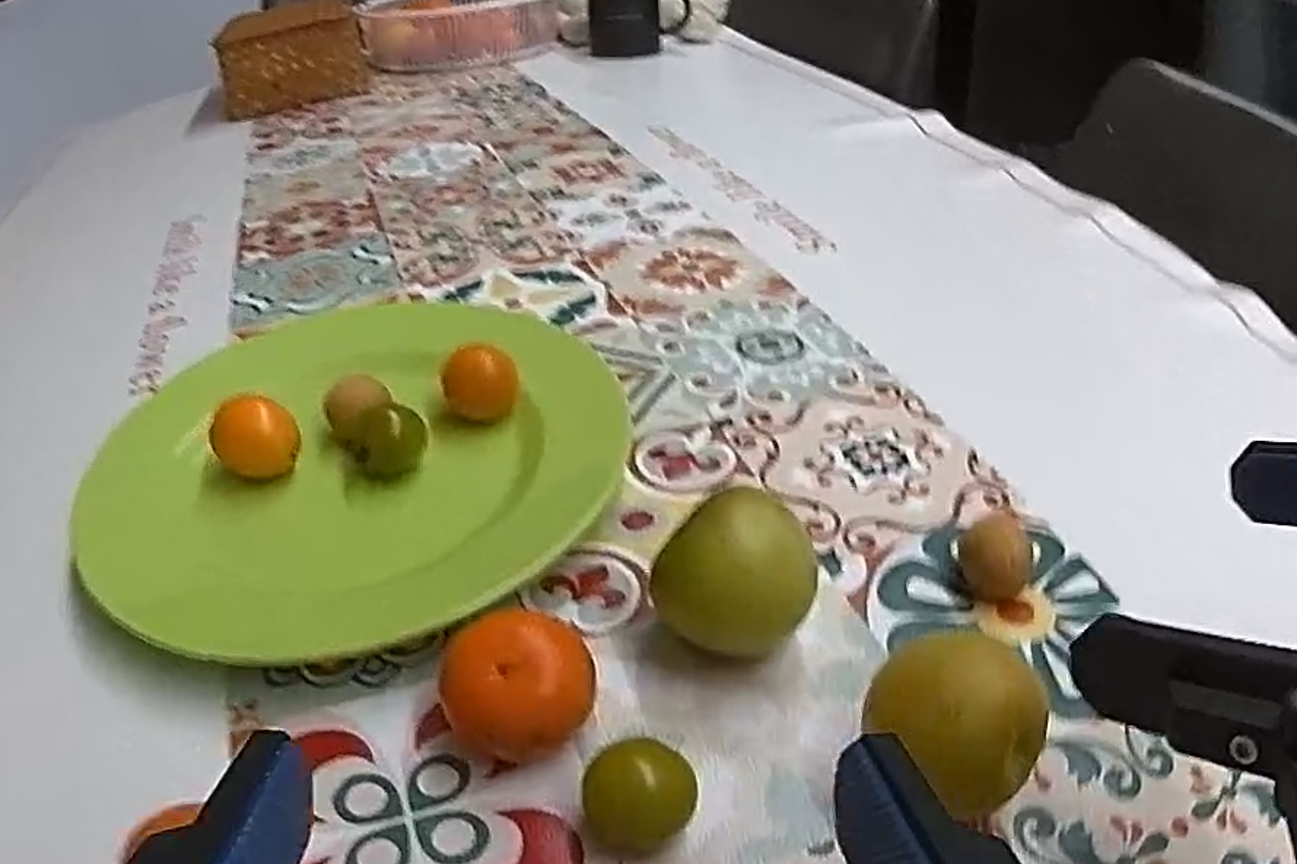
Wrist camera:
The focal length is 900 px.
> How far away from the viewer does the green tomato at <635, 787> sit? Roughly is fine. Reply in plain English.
The green tomato at <635, 787> sits about 8 inches away.
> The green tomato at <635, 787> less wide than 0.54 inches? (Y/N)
N
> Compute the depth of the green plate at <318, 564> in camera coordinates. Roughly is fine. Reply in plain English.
I'd estimate 12 inches.
